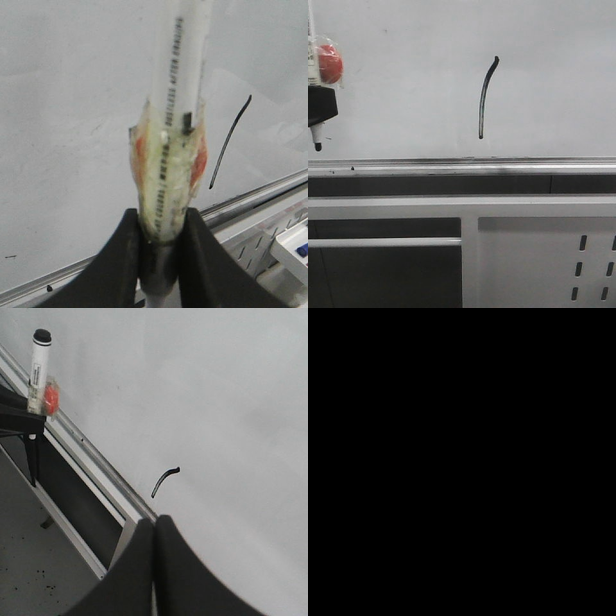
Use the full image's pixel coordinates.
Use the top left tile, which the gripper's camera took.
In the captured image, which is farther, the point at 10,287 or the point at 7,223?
the point at 10,287

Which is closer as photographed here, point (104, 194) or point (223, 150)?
point (104, 194)

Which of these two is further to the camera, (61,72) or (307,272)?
(307,272)

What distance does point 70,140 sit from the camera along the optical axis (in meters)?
0.154

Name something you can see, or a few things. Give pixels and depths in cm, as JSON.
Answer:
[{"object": "glossy white plastic marker", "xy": [178, 96], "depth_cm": 8.5}]

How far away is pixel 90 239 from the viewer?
199 millimetres

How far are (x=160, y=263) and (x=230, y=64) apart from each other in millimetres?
145

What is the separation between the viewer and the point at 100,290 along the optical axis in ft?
0.221

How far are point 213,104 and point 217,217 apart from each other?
0.124 metres

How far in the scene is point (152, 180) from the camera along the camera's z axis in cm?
9.5

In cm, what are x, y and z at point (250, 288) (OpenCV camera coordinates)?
(2.1, 2.9, 6.9)

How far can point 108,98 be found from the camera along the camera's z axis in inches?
6.14

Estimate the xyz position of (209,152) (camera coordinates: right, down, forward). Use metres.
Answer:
(0.041, -0.001, 0.236)

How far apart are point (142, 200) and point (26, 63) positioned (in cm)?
7.2

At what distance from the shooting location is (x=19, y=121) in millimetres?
134

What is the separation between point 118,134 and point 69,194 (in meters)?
0.041

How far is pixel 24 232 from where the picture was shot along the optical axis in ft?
0.539

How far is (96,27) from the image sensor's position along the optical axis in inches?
5.31
